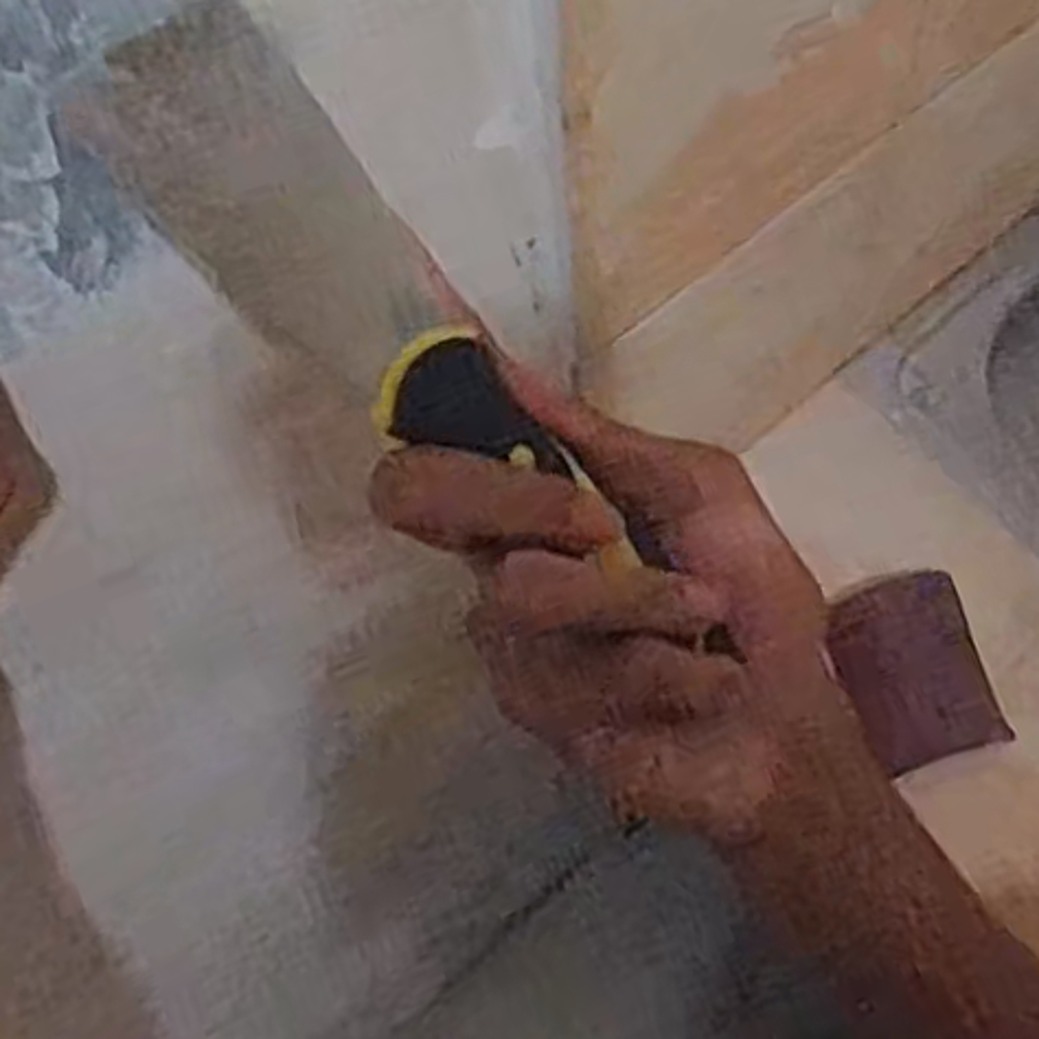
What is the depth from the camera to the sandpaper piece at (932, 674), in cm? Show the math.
Edges: (872, 579), (943, 761)
Physical size across the line of sight ~ 11.0 cm
Size in the image = sqrt((943 - 872)**2 + (761 - 579)**2) = 195 px
Focal length ~ 1270 px
Distance from the camera = focal length * physical size / size in the image = 1270 * 11.0 / 195 = 71.6 cm
